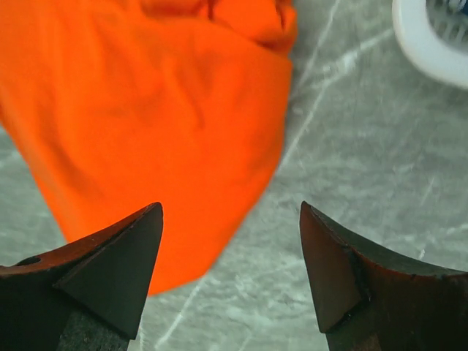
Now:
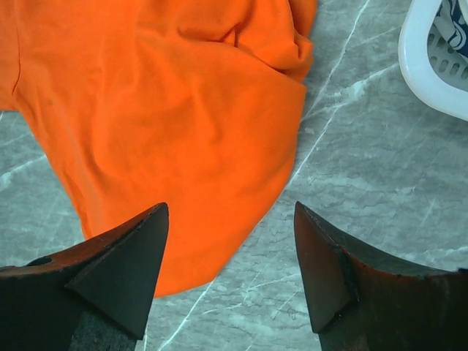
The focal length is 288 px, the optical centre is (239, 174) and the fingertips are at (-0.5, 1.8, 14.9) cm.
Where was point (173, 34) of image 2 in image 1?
[136, 8]
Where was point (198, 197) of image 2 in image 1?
[183, 190]
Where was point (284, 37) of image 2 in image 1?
[265, 6]
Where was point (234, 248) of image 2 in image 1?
[225, 240]
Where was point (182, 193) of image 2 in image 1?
[165, 187]
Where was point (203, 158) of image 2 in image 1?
[185, 148]
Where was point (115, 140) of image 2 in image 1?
[83, 133]
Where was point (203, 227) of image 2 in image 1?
[191, 221]
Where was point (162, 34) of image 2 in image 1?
[123, 8]
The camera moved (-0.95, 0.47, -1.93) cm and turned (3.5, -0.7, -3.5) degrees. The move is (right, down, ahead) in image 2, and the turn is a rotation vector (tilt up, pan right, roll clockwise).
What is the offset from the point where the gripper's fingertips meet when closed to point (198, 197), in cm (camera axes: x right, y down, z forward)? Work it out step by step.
In image 1: (183, 190)
Lens distortion: small
Corrected for the turn = (183, 190) rotated by (-3.5, 0.7, 3.5) degrees = (185, 204)
Parallax in x = 185 - 198 = -13 px
Pixels from centre = 185 - 239 = -54 px
Depth = (focal length · move right - pixels from centre · move ahead) / parallax = (288 · (-0.95) - (-54) · (-1.93)) / (-13) = (-273.6 - 104.22) / (-13) = -377.82 / (-13) = 29.1 cm
Right of the camera = (x - centre x) · depth / focal length = (198 - 239) · 29.1 / 288 = -4.1 cm
Down from the camera = (y - centre y) · depth / focal length = (197 - 174) · 29.1 / 288 = 2.3 cm
From the fingertips = (right, down, depth) - fingertips = (-4.1, 2.3, 29.1) - (-0.5, 1.8, 14.9) = (-3.6, 0.5, 14.2) cm
Would the fingertips close on that exact spot? no
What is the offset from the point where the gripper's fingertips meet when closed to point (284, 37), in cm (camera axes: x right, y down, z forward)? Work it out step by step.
In image 1: (265, 6)
Lens distortion: small
Corrected for the turn = (265, 6) rotated by (-3.5, 0.7, 3.5) degrees = (277, 30)
Parallax in x = 277 - 284 = -7 px, too small to triangulate
Depth ≈ 23.3 cm
Right of the camera = (x - centre x) · depth / focal length = (284 - 239) · 23.3 / 288 = 3.6 cm
Down from the camera = (y - centre y) · depth / focal length = (37 - 174) · 23.3 / 288 = -11.1 cm
From the fingertips = (right, down, depth) - fingertips = (3.6, -11.1, 23.3) - (-0.5, 1.8, 14.9) = (4.1, -12.9, 8.4) cm
Would the fingertips close on that exact spot? no
